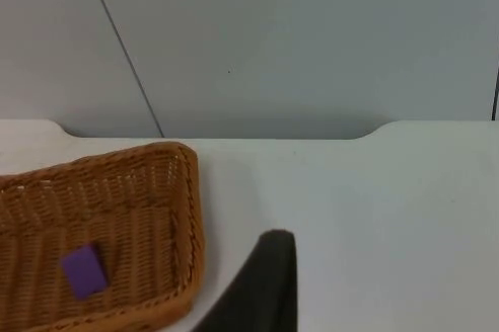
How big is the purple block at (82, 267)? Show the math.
Real size: about 4.3 cm
Opposite edges: (75, 251), (93, 292)
Apparent size = sqrt((93 - 75)^2 + (292 - 251)^2) = 45 px
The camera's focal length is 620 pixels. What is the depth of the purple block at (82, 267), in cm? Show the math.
Distance = focal length * real size / apparent size = 620 * 4.3 / 45 = 59.2 cm
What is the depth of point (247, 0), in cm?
61.5
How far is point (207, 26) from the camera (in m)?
0.647
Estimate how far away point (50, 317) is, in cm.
58.4
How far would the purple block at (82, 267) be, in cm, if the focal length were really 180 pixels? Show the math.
Distance = focal length * real size / apparent size = 180 * 4.3 / 45 = 17.2 cm
